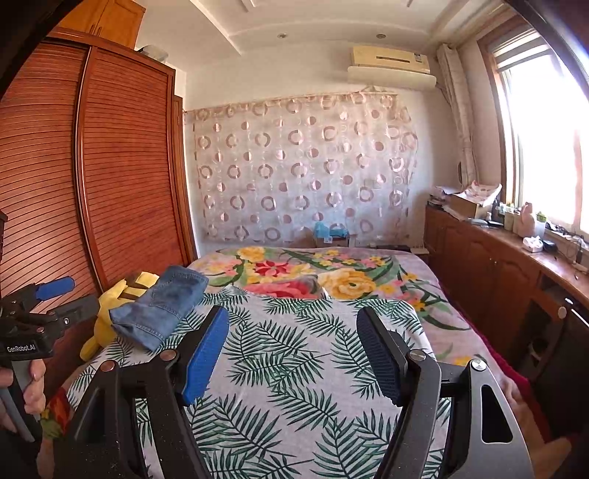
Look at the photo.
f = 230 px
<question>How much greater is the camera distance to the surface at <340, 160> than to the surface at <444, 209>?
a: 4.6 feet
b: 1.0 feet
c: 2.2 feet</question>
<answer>b</answer>
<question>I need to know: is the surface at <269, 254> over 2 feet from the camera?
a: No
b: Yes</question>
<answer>b</answer>
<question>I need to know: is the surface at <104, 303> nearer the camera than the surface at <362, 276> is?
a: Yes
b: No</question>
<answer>a</answer>
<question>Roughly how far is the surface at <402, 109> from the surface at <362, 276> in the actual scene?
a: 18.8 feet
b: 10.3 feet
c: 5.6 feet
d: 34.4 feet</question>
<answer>c</answer>
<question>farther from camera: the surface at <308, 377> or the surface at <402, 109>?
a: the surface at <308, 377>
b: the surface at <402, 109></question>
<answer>b</answer>
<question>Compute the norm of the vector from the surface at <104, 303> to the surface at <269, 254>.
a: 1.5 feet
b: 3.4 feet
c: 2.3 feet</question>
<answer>b</answer>
